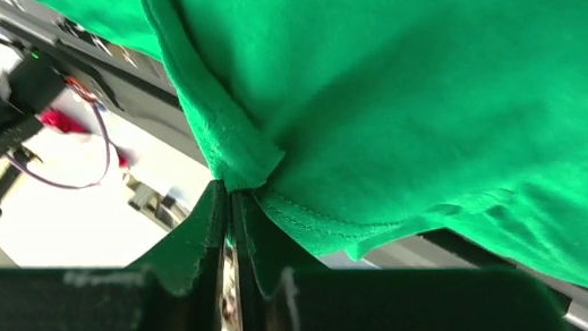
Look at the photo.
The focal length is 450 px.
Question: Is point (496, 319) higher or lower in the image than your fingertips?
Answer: lower

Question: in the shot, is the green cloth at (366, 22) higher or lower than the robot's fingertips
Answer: higher

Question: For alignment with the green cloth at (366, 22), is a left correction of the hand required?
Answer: no

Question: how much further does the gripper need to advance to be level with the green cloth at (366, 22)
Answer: 0.044 meters

